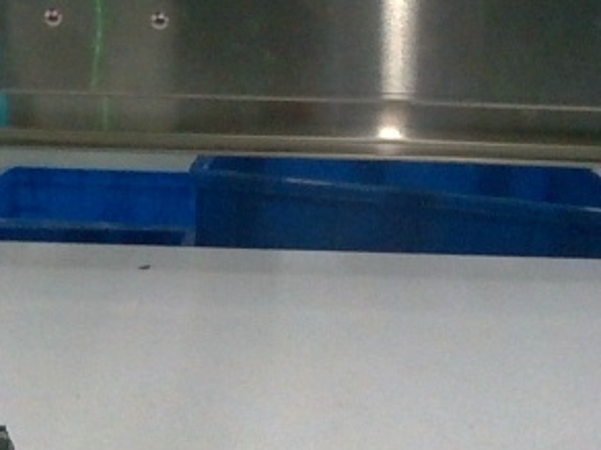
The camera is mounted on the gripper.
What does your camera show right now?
It shows a plain white surface in front, with blue plastic bins behind it and a shiny metal panel at the back.
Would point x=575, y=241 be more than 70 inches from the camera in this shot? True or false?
false
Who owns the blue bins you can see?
I can't tell from the picture who owns them.
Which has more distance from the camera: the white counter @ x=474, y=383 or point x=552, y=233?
Point x=552, y=233 is more distant.
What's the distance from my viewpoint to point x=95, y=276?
Looks like 19.5 inches.
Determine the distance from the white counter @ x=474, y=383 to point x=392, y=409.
It's about 2.0 inches.
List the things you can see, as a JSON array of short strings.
["white surface", "smaller blue bin", "larger blue bin", "shiny metal panel", "two round fasteners", "small dark speck"]
